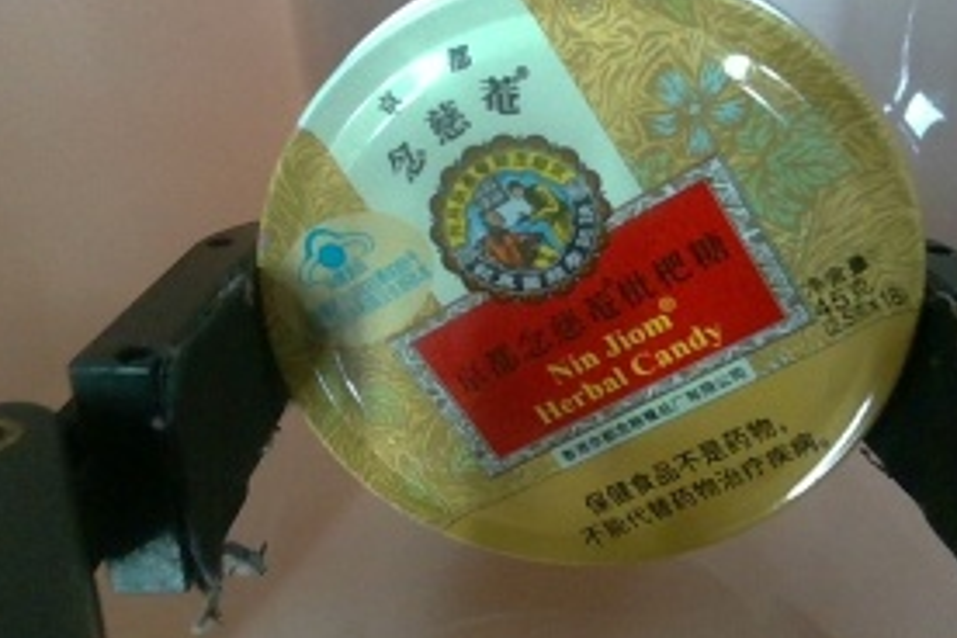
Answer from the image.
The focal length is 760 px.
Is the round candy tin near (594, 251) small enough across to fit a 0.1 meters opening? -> Yes.
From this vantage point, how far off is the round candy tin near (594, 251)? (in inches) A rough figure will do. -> 3 inches.
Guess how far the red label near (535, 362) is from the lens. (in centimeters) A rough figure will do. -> 8 centimeters.
